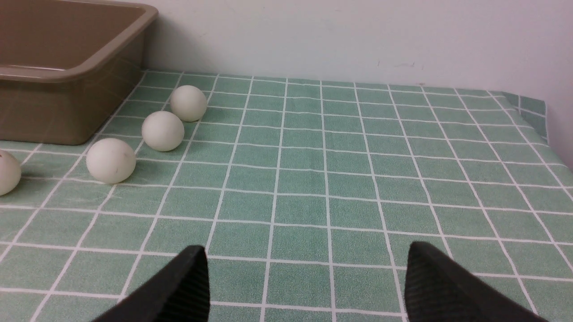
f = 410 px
Prompt: Pixel (31, 97) — depth, in centimeters?
Response: About 35.8 cm

Prompt: So how far away from us is pixel (29, 180) in this picture, in centimeters?
Response: About 36.0 cm

Prompt: Does the gap between the lens and pixel (421, 246) exceed 5 cm?
Response: Yes

Prompt: What is the direct line distance between pixel (421, 246) and pixel (31, 97), in centimeters?
Response: About 37.3 cm

Prompt: Work out how far pixel (29, 180) is from pixel (271, 126). Use centimeters.
Response: About 24.0 cm

Prompt: Is pixel (202, 22) in excess of 100 cm from the lens?
Response: No

Prompt: How far is pixel (324, 281) from where the picture was taken, in centimeters?
Response: About 29.4 cm

Prompt: So how far away from us is pixel (386, 302) in this picture, in centimeters?
Response: About 28.3 cm

